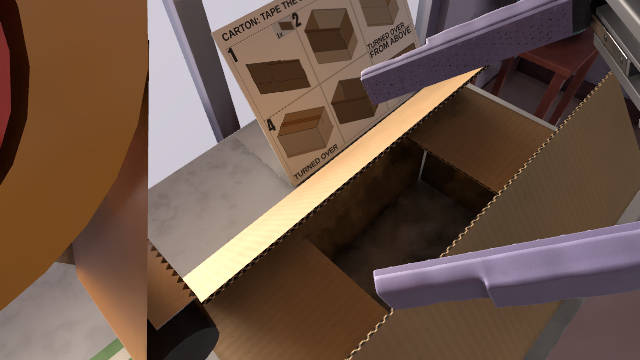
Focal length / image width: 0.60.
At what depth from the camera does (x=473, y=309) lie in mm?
291

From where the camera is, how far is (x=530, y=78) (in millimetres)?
2058

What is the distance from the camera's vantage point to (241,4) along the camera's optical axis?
1163 millimetres

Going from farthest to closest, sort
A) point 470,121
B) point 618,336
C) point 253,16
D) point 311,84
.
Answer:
point 618,336
point 311,84
point 253,16
point 470,121

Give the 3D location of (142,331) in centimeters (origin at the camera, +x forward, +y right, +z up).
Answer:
(10.6, -4.8, -4.1)

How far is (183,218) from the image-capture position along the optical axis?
2.346 feet

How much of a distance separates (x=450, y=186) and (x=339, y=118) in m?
0.247

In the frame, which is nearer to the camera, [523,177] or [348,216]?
[523,177]

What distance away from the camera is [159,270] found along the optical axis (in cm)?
11.5

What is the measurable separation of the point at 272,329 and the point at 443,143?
0.287 meters

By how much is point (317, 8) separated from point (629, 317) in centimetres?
143.3

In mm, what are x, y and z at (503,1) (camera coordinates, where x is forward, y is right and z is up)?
(1498, 704, 685)

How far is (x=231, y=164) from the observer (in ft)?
2.582

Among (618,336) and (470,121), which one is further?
(618,336)

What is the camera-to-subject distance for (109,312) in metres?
0.123

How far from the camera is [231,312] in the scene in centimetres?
36.2

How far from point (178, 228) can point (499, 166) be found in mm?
537

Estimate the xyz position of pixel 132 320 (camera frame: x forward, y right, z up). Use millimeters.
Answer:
(109, -52, -39)

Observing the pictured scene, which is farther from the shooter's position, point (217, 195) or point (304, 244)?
point (217, 195)

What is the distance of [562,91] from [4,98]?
7.736ft

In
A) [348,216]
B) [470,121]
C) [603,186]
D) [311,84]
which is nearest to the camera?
[603,186]

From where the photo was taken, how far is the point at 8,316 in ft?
2.038

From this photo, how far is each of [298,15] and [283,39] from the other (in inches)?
2.04
